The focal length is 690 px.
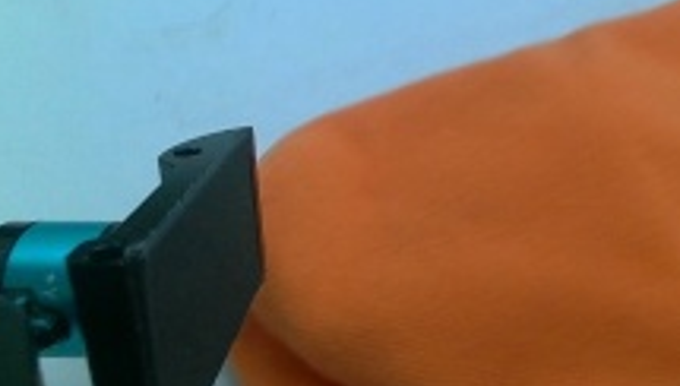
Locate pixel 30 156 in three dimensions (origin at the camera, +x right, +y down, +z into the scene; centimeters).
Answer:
(-6.7, -0.8, 16.1)

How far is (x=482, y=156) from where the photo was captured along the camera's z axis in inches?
5.58

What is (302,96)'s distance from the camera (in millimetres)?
174

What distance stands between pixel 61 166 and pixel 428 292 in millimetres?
88

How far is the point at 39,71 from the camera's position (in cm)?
17.5

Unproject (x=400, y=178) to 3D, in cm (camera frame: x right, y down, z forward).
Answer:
(1.3, -0.3, 14.0)

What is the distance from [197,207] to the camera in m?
0.084

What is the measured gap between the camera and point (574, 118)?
14.6 cm

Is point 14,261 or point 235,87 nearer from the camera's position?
point 14,261

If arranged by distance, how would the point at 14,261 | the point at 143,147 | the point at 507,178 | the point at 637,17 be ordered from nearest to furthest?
the point at 14,261 → the point at 507,178 → the point at 143,147 → the point at 637,17

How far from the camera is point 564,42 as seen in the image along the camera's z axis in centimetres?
16.9

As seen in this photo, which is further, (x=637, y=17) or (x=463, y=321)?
(x=637, y=17)

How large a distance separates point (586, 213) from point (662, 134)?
1.27 inches

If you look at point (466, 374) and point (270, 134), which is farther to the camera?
point (270, 134)

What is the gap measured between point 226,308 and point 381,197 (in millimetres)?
53

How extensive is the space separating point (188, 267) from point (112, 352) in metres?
0.012

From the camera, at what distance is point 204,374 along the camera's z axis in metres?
0.084

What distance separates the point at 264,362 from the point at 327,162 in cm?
4.0

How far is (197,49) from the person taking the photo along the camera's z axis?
0.598ft

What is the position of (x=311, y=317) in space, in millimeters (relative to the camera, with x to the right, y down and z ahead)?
(-5, 22, 124)

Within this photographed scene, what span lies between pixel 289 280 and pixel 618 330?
0.196ft

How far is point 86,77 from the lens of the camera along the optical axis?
0.573ft

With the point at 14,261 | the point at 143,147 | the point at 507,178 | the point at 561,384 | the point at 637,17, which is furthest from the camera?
the point at 637,17
